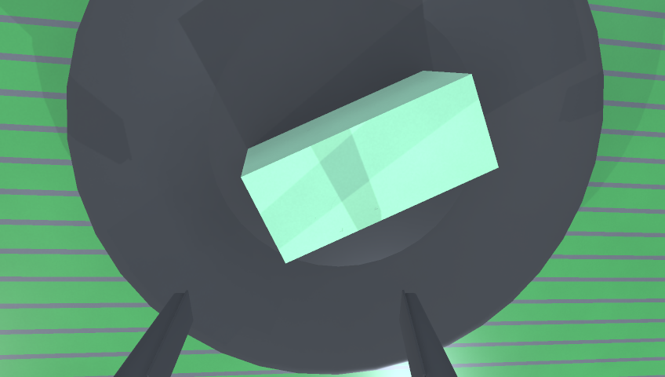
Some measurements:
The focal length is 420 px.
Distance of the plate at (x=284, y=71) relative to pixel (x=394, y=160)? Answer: Between pixel (x=394, y=160) and the plate at (x=284, y=71), the distance is 6.2cm.
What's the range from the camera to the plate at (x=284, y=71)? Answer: The plate at (x=284, y=71) is at a depth of 16.7cm.
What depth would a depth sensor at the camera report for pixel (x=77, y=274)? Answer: Seen from the camera, pixel (x=77, y=274) lies at a depth of 18.4cm.
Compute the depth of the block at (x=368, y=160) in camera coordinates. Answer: The block at (x=368, y=160) has a depth from the camera of 13.6cm.
